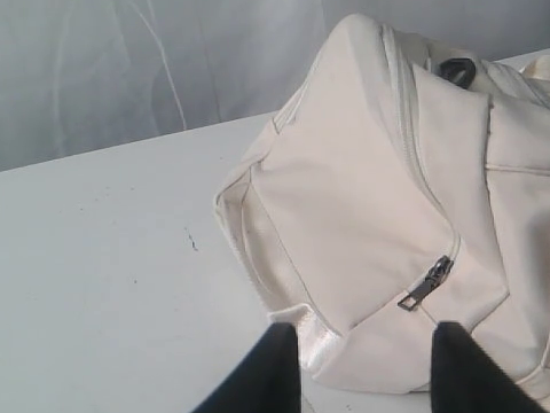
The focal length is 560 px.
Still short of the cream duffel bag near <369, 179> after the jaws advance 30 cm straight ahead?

Nope.

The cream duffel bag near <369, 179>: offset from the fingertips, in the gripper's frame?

Right 0.7 cm, down 2.8 cm, forward 21.8 cm.

